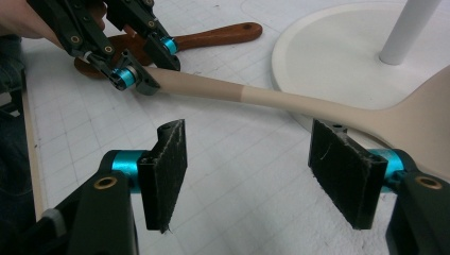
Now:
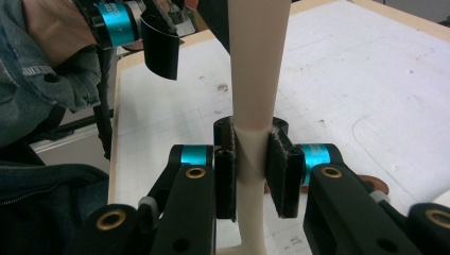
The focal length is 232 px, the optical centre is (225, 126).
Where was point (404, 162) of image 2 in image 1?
[276, 16]
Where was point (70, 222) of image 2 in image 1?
out of view
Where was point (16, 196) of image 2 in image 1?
out of view
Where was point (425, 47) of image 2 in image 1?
out of view
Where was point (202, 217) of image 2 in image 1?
on the gripper
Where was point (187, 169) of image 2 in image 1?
on the gripper
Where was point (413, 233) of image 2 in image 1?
on the gripper
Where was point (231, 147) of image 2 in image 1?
on the gripper
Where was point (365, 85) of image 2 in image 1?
out of view
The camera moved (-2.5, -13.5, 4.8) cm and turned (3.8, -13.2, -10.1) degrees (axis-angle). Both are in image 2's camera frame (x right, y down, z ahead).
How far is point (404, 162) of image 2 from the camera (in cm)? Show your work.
Match in image 1: (276, 16)
Lens distortion: small
Without the rotation = (276, 16) rotated by (-3.8, 13.2, 10.1) degrees = (353, 41)
Parallax in y = 41 − 162 = -121 px
Pixels from centre = 41 − 126 = -85 px
Depth = (focal length × move down − pixels from centre × move ahead) / parallax = (232 × (-13.5) − (-85) × 4.8) / (-121) = (-3132 − (-408)) / (-121) = -2724 / (-121) = 22.5 cm
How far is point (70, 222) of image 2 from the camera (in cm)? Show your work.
Match in image 1: out of view, so can't triangulate
Estimated depth ≈ 30.6 cm
